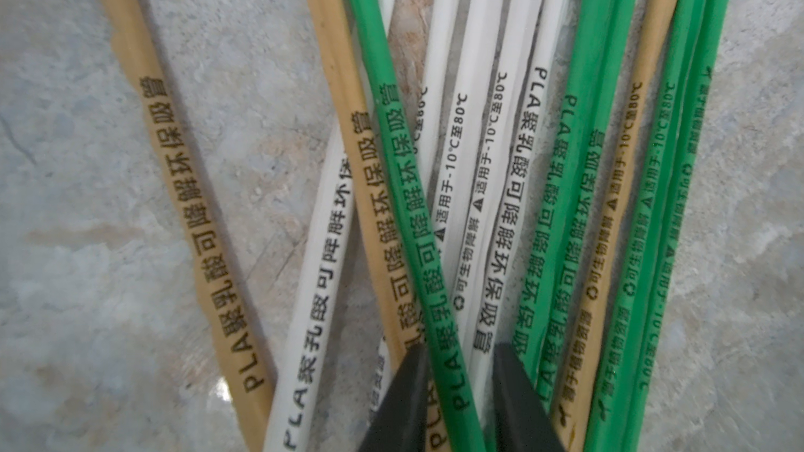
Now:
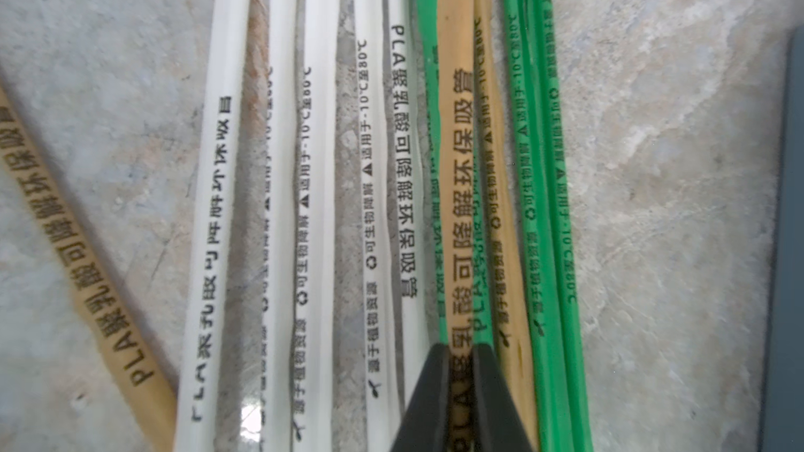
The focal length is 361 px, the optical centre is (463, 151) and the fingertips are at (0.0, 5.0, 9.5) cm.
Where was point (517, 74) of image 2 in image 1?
[658, 143]
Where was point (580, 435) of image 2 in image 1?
out of view
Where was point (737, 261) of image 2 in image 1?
out of view
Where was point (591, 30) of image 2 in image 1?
[738, 112]
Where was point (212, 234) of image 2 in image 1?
[329, 251]
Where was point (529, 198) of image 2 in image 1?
[632, 272]
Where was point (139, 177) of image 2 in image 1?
[281, 171]
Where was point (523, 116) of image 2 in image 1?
[652, 187]
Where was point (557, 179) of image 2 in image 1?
[665, 258]
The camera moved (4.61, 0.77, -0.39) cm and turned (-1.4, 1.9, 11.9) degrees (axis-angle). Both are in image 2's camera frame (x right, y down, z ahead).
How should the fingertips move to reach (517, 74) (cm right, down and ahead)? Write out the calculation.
In image 1: (658, 143)
Lens distortion: small
Without the rotation = (658, 143) rotated by (1.4, -1.9, -11.9) degrees = (637, 96)
Shift in x = 637 - 517 = 120 px
Pixels from centre = 637 - 463 = 174 px
Depth = (focal length * move right - pixels from centre * move ahead) / shift = (361 * 4.61 - 174 * (-0.39)) / 120 = (1664.21 - (-67.86)) / 120 = 1732.07 / 120 = 14.4 cm
Right of the camera ≈ 2.1 cm
Down from the camera ≈ -2.9 cm
Offset = (right, down, depth) - fingertips = (2.1, -2.9, 14.4) - (0.0, 5.0, 9.5) = (2.1, -7.9, 4.9) cm
If I closed now, would that point be between the fingertips? no
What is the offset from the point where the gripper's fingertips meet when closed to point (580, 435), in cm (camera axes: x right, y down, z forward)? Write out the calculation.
In image 1: out of view, so can't triangulate
Estimated depth ≈ 12.2 cm
Right of the camera ≈ 4.0 cm
Down from the camera ≈ 9.0 cm
Offset = (right, down, depth) - fingertips = (4.0, 9.0, 12.2) - (0.0, 5.0, 9.5) = (4.0, 4.0, 2.7) cm
If I closed now, would that point be between the fingertips? no
